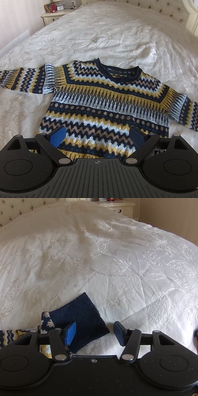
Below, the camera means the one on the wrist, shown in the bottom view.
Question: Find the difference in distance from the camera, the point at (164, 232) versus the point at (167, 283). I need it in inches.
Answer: around 3.8 in

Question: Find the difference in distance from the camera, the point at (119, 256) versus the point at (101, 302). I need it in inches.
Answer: around 1.4 in

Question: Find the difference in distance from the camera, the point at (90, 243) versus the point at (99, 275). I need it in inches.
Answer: around 4.6 in

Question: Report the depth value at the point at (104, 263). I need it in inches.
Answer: around 7.7 in

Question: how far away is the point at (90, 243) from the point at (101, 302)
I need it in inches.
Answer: around 8.5 in

